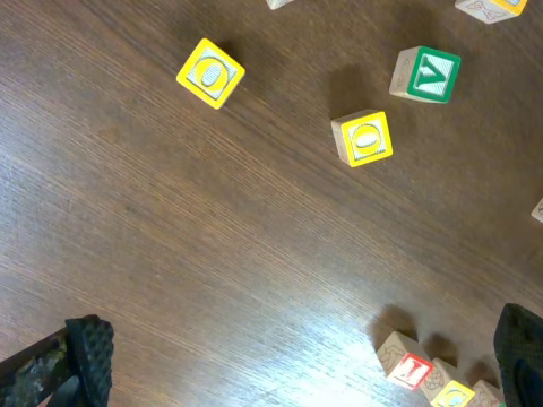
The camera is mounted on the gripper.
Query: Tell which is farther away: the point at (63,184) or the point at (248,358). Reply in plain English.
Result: Checking the point at (63,184) against the point at (248,358), the farther from the camera turns out to be the point at (248,358).
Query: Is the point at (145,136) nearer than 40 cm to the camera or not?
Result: Yes
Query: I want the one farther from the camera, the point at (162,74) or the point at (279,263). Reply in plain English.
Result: Of the point at (162,74) and the point at (279,263), the camera is farther from the point at (279,263).
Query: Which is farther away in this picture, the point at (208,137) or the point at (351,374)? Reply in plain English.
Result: In this photo, of the point at (208,137) and the point at (351,374), the more distant one is the point at (351,374).
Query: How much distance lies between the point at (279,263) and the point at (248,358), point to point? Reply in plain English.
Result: The direct distance between the point at (279,263) and the point at (248,358) works out to 9.3 cm.
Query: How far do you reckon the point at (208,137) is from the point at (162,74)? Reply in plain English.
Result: In the real scene, the point at (208,137) and the point at (162,74) are separated by 5.1 cm, point to point.
